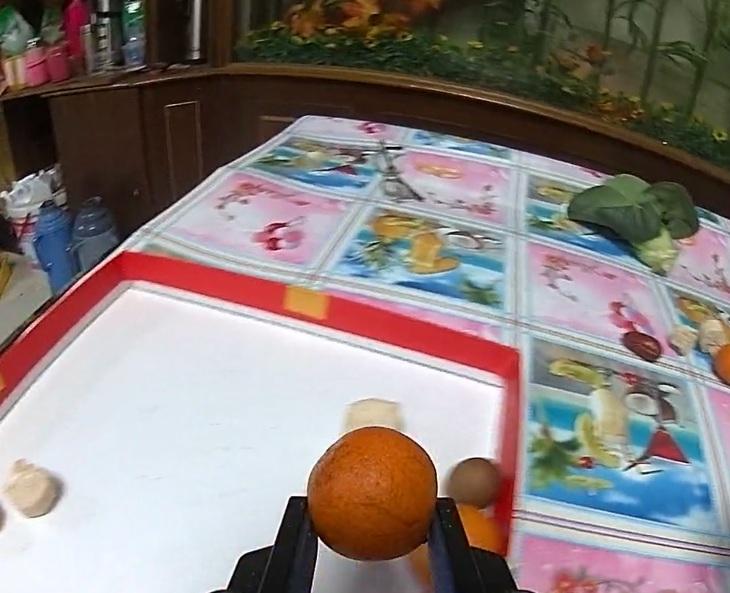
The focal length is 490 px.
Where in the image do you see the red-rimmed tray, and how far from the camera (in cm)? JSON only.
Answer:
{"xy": [251, 305], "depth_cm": 27.5}

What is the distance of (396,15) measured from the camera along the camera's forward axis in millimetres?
1108

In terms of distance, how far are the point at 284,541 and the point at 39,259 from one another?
1652 millimetres

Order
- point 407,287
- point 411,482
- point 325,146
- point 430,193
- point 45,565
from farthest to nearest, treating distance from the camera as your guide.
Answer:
1. point 325,146
2. point 430,193
3. point 407,287
4. point 45,565
5. point 411,482

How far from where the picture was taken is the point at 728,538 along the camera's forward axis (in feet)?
0.585

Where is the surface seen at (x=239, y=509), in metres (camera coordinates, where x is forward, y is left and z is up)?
(0.175, 0.051, -0.083)

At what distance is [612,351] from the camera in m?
0.294

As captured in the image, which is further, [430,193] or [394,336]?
[430,193]

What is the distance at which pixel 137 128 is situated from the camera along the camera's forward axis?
4.020 ft

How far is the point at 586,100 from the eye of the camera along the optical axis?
109.3 centimetres

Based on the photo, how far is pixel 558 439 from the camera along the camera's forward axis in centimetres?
22.9

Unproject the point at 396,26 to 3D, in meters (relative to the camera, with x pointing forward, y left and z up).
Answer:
(1.129, -0.078, 0.711)

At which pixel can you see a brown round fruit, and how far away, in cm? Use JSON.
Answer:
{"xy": [473, 482], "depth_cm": 17.9}

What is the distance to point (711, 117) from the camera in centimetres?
102.5

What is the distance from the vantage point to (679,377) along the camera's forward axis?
279 mm

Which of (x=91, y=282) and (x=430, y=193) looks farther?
(x=430, y=193)

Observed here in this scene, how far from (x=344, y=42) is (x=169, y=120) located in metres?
0.526

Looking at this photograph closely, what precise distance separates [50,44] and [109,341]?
5.513 feet

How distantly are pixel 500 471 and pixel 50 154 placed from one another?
2.018m
